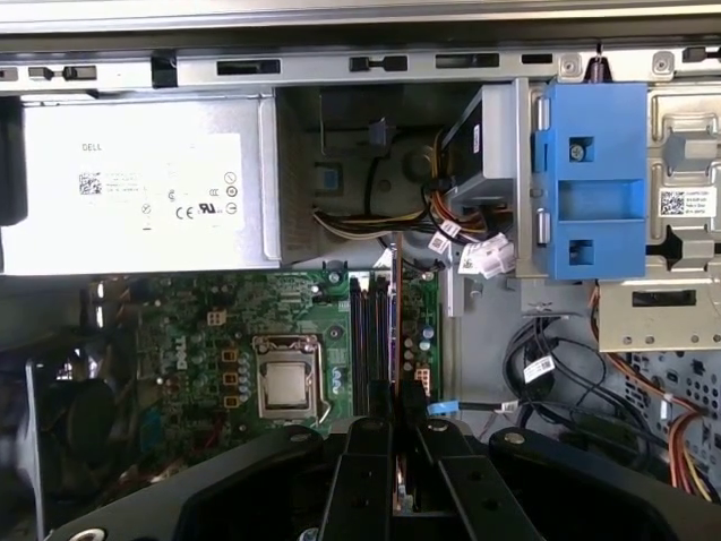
Query: Say the depth of pixel x=641, y=461.
[1] 29.9 centimeters
[2] 19.5 centimeters
[3] 12.7 centimeters
Result: [1]
Query: Tell which is farther away: pixel x=697, y=372 or pixel x=614, y=368.
[1] pixel x=697, y=372
[2] pixel x=614, y=368
Result: [2]
Query: So how far away from us is pixel x=202, y=377 in this picture?
[1] 35.3 centimeters
[2] 84.3 centimeters
[3] 54.5 centimeters
Result: [1]
Query: From the camera, how far is pixel x=69, y=514?
[1] 16.0 centimeters
[2] 23.2 centimeters
Result: [2]
